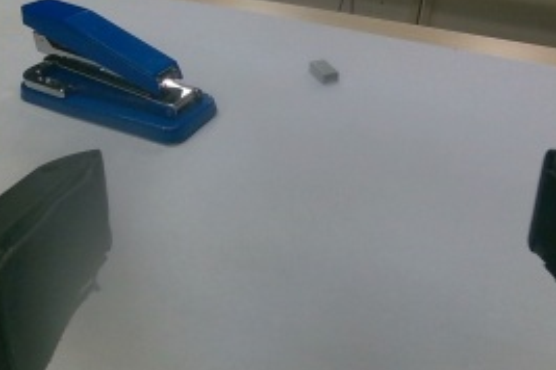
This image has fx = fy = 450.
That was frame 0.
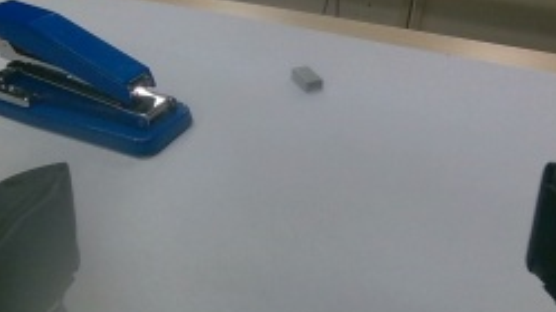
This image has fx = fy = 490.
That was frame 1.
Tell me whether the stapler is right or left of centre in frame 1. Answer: left
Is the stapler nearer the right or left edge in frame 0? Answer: left
